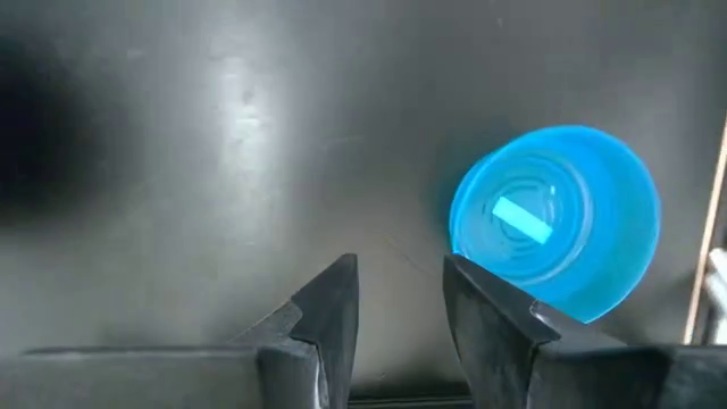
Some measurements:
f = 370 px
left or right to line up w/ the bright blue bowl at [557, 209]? right
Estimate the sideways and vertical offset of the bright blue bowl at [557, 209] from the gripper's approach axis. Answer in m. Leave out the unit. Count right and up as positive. (0.116, -0.029)
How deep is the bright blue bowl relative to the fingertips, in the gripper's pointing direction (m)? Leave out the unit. 0.134
